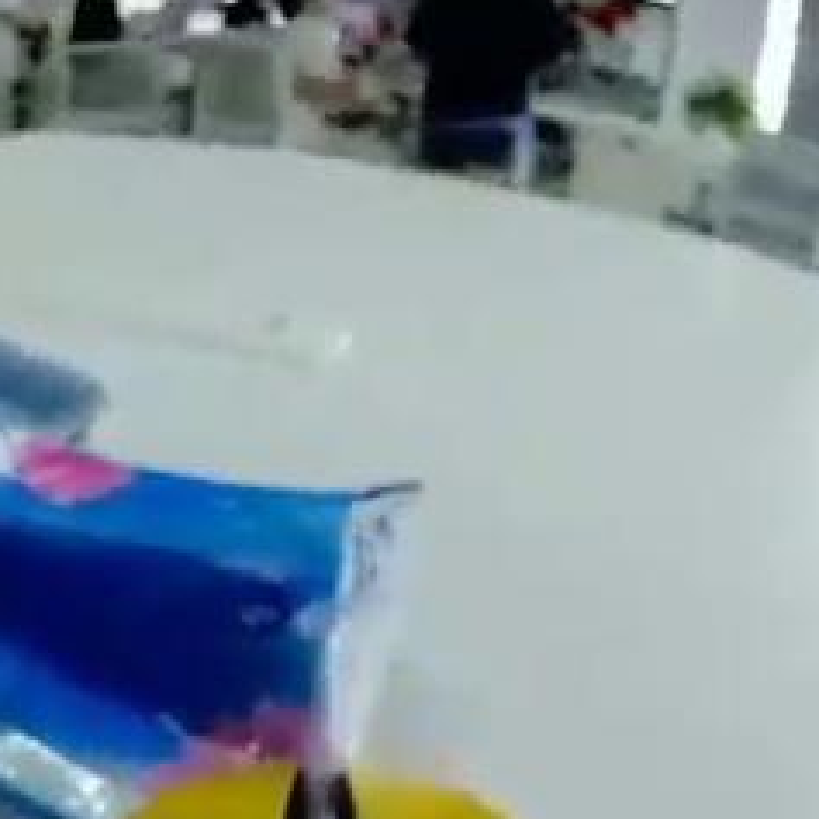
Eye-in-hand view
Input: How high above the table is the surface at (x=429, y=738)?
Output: 0.00m
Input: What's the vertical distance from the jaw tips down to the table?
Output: 0.04m
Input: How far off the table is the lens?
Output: 0.15m
